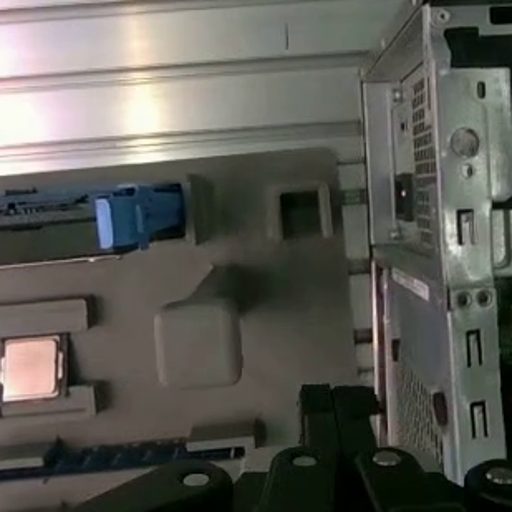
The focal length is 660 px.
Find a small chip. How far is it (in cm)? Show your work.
Location: (32, 362)
Edge pixels: (0, 368), (63, 368)
Size in the image = 63 - 0 = 63 px
Real size ≈ 3.4 cm
Depth = focal length · real size / size in the image = 660 · 3.4 / 63 = 35.6 cm
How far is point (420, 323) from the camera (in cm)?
24.7
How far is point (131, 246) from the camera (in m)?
0.223
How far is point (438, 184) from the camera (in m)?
0.210
